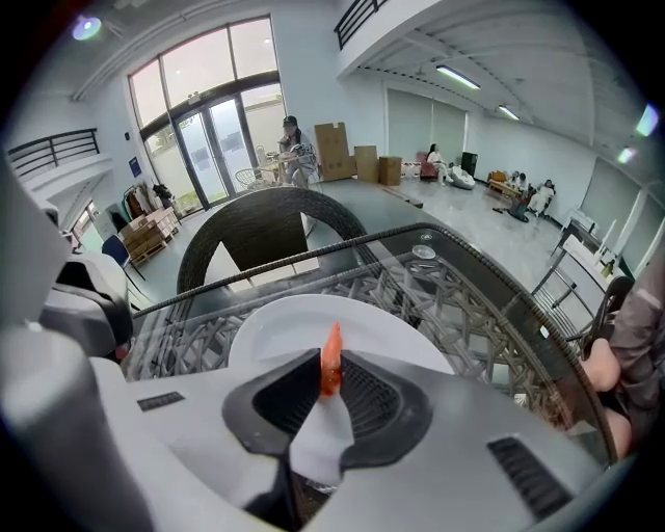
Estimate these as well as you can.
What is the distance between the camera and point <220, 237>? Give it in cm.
44.8
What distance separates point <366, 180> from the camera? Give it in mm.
3422
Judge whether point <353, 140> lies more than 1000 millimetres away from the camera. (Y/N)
Y
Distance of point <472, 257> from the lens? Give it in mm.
161
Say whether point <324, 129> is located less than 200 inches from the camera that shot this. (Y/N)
Y
